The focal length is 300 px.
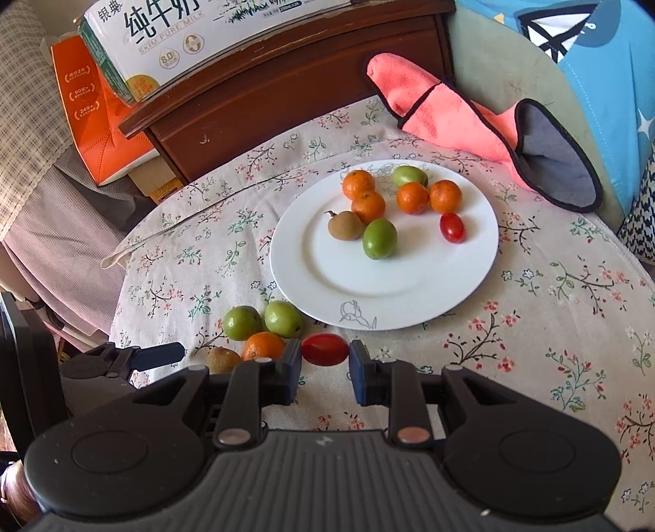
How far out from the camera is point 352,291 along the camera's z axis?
239 mm

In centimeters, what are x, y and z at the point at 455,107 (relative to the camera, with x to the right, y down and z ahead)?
(16.2, -20.7, 31.0)

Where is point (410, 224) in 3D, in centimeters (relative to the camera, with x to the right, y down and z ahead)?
(7.8, -4.5, 26.4)

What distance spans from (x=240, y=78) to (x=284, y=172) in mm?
146

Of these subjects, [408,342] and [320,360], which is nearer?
[320,360]

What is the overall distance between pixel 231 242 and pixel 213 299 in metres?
0.07

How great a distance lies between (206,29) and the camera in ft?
0.96

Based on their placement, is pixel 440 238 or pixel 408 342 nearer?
pixel 408 342

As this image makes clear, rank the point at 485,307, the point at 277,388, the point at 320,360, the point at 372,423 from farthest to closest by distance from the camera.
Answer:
the point at 485,307 > the point at 372,423 > the point at 320,360 > the point at 277,388

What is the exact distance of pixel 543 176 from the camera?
241 mm

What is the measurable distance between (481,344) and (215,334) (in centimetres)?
22.6

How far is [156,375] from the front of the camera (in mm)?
263

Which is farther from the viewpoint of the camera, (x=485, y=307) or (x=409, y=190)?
(x=409, y=190)

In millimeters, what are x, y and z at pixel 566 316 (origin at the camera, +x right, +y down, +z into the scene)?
(178, 30, 170)

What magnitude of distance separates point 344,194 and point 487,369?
0.22m

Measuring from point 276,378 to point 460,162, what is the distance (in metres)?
0.31

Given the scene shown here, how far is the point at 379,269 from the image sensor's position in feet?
0.81

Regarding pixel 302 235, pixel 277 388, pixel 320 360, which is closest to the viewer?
pixel 277 388

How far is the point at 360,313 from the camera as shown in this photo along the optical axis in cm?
21.6

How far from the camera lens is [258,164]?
1.267 ft

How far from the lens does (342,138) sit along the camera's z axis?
375 mm

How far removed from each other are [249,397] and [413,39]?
1.496ft

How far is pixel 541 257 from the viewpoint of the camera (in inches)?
8.02
